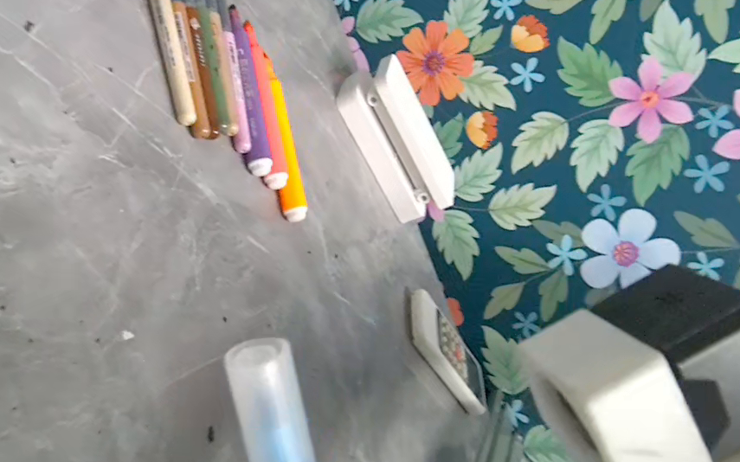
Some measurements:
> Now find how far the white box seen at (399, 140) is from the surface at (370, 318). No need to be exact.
About 18 cm apart.
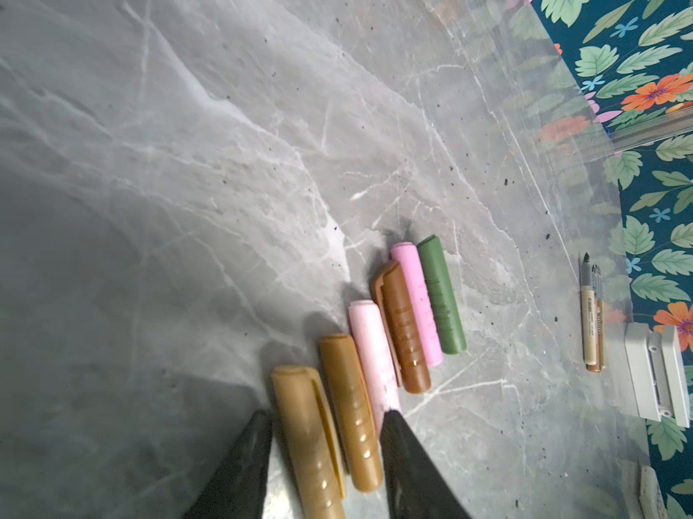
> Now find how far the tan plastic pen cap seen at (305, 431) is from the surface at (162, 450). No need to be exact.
About 4 cm apart.
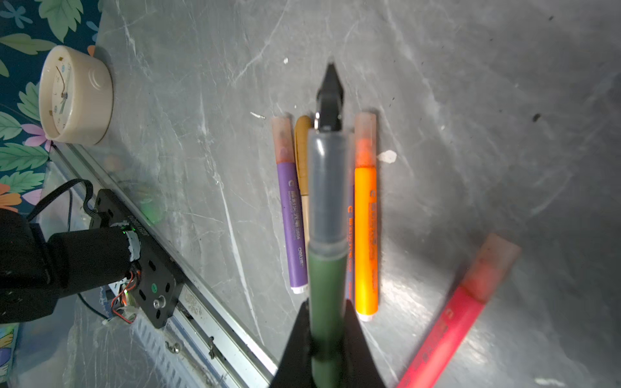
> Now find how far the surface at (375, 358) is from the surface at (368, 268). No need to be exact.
About 7 cm apart.
